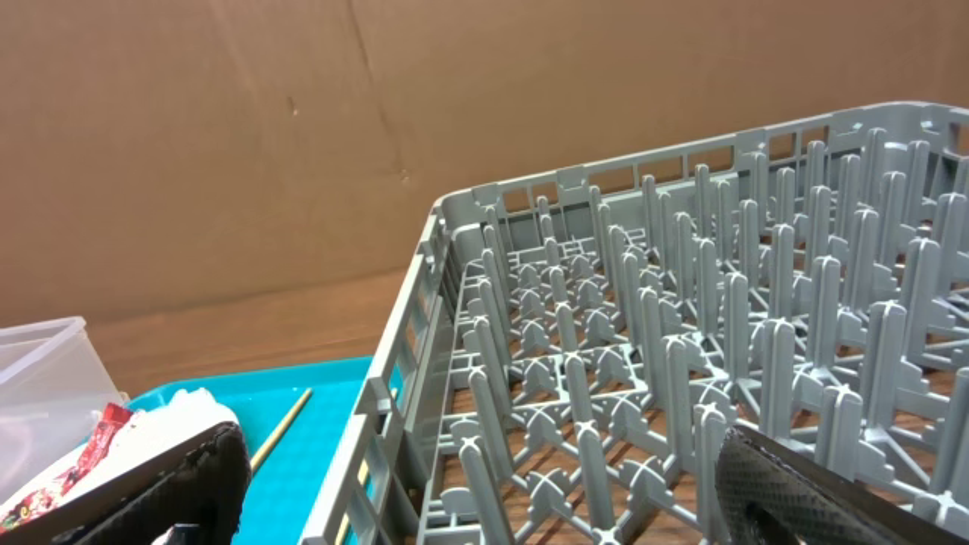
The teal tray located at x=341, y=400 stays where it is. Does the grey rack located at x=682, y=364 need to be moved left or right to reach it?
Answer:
left
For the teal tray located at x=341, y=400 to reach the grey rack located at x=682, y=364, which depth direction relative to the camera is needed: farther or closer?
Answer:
closer
